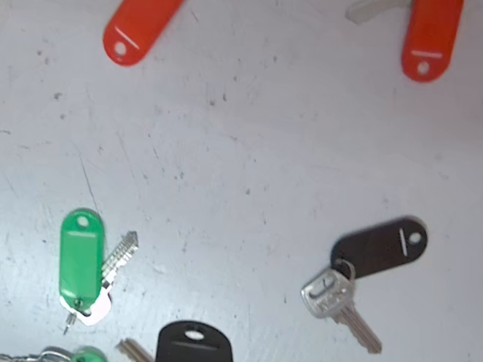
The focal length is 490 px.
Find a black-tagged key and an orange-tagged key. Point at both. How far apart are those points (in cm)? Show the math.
Black-tagged key: pixel (391, 245), depth ≈ 25.2 cm
Orange-tagged key: pixel (148, 8), depth ≈ 22.9 cm
Offset across the image ≈ 16.2 cm
Depth offset = 25.2 - 22.9 = 2.3 cm
Straight-line distance = √(offset across the image² + depth offset²) = √(16.2² + 2.3²) = 16.4 cm
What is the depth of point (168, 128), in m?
0.24
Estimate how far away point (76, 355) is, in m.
0.27
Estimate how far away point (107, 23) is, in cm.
23.5
